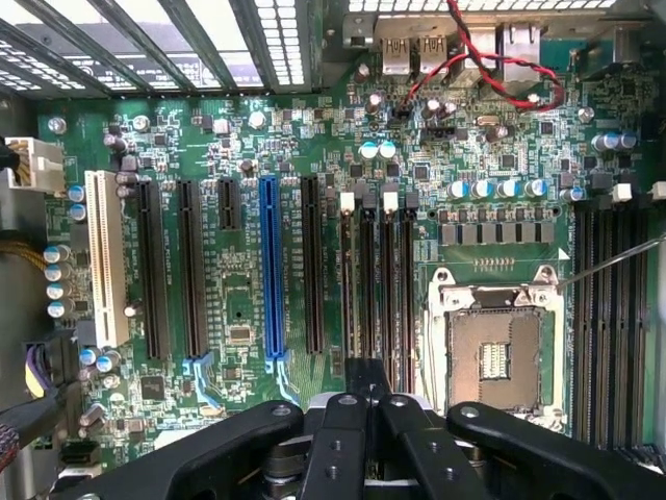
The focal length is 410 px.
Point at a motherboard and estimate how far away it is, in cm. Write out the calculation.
Pixel: (246, 244)
Endpoints: (47, 273), (582, 236)
Size in the image = sqrt((582 - 47)**2 + (273 - 236)**2) = 536 px
Actual size ~ 27.5 cm
Distance from the camera = focal length * actual size / size in the image = 410 * 27.5 / 536 = 21.0 cm
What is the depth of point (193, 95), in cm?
20.5
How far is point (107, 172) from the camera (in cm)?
19.5
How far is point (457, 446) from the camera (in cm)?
8.5
